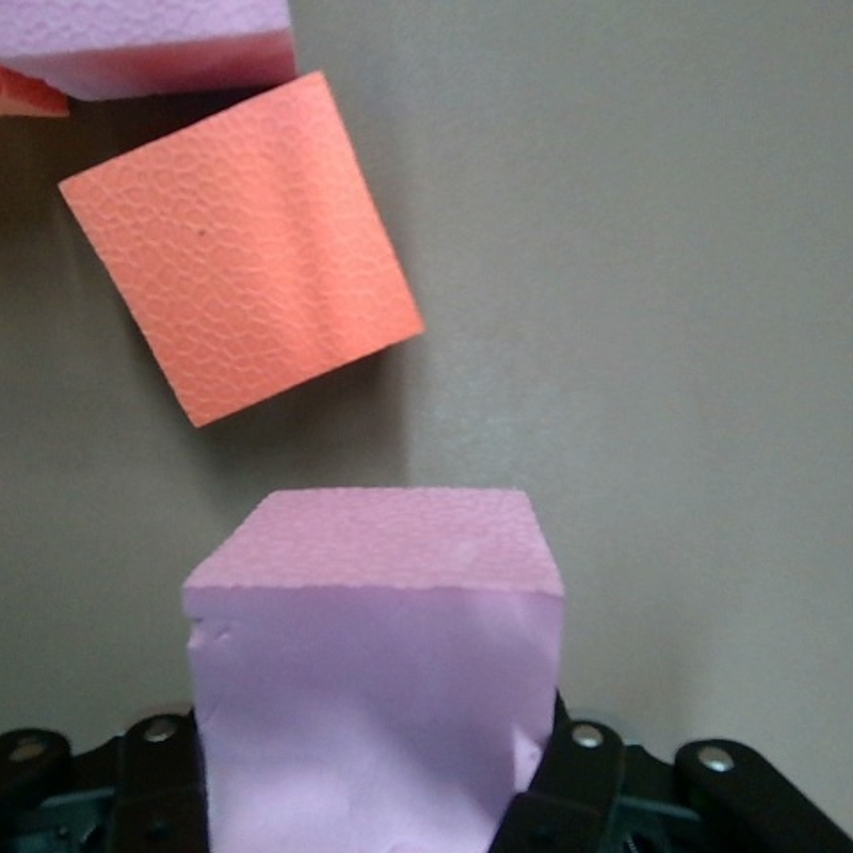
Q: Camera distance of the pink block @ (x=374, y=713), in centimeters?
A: 11.0 centimeters
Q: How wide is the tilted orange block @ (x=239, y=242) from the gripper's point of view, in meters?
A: 0.057 meters
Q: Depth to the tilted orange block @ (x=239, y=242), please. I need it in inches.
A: 5.8 inches
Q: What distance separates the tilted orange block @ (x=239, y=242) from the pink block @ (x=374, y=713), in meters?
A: 0.099 meters
